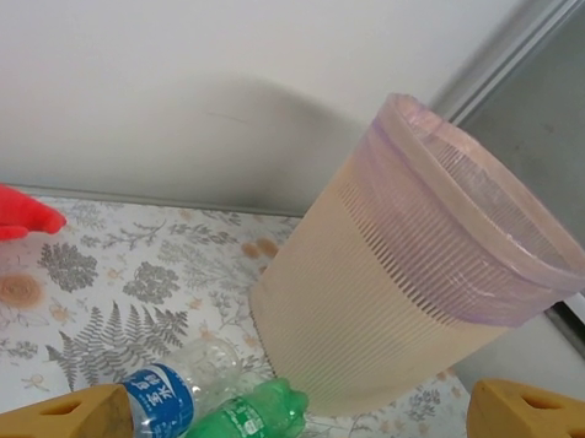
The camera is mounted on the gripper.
distance camera to point x=223, y=11 (metres): 0.542
point x=41, y=167 depth from viewpoint (metres): 0.575
camera-to-point x=256, y=30 distance (metres): 0.584
closer one (point x=165, y=145, point x=518, y=317): point x=518, y=317
measured distance point x=165, y=145 to point x=503, y=141 (metres): 0.593
